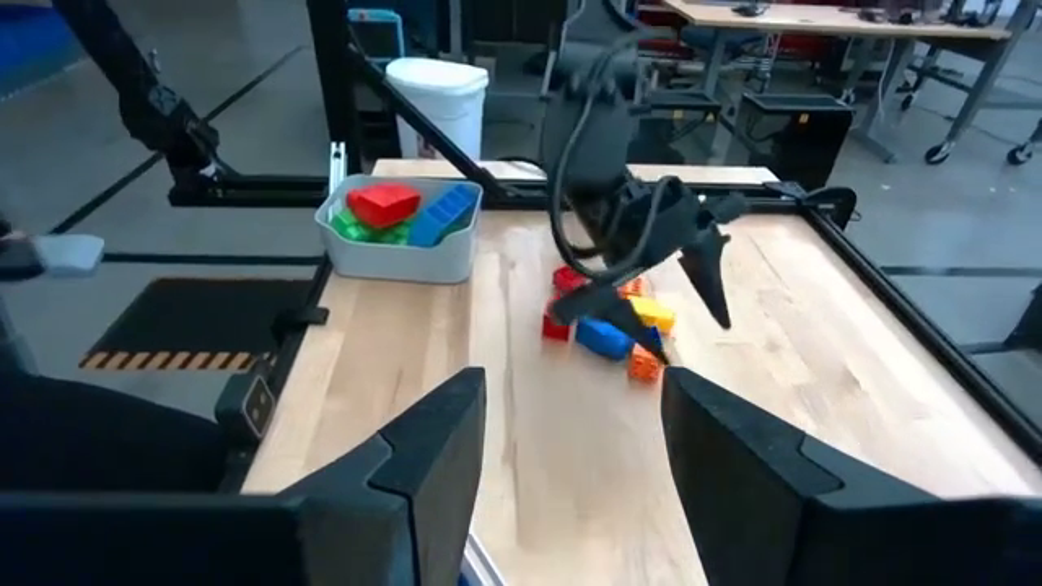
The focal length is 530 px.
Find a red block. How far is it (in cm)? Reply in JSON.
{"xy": [385, 204], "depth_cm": 65.8}
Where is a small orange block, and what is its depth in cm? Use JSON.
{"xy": [642, 371], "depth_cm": 54.9}
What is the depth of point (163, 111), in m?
0.715
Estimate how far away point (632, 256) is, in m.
0.388
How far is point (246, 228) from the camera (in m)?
2.388
